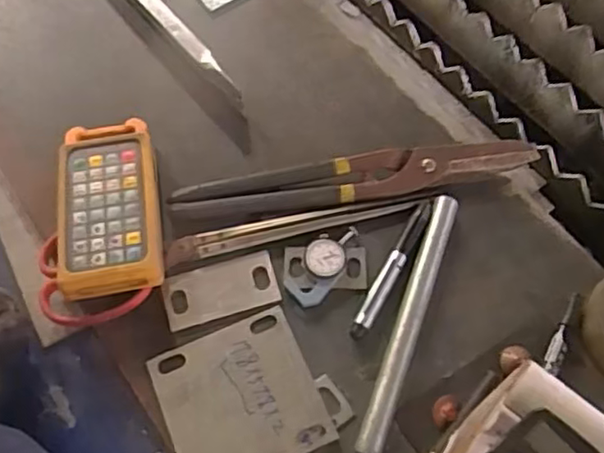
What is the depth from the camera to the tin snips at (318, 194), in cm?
60.9
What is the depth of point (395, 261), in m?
0.564
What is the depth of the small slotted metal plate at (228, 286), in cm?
56.9
